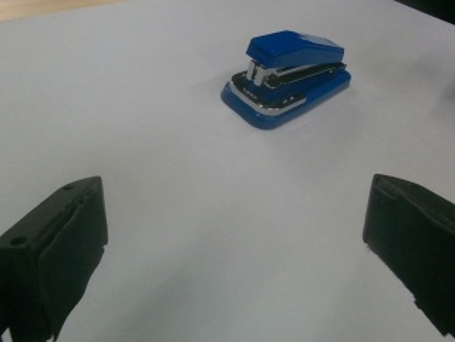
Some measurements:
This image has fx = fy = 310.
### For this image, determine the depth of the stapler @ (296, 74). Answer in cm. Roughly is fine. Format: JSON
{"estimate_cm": 25}

